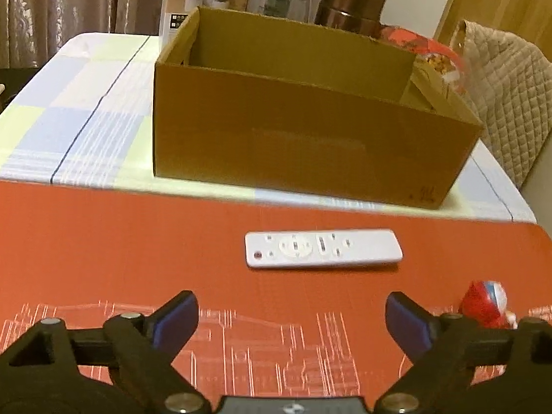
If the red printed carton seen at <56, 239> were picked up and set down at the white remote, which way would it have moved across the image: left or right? Right.
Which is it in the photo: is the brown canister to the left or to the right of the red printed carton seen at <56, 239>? Right.
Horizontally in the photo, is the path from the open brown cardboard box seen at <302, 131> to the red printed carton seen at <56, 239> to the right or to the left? Left.
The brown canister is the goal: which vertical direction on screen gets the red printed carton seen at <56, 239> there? Up.
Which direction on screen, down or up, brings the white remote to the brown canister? Up.
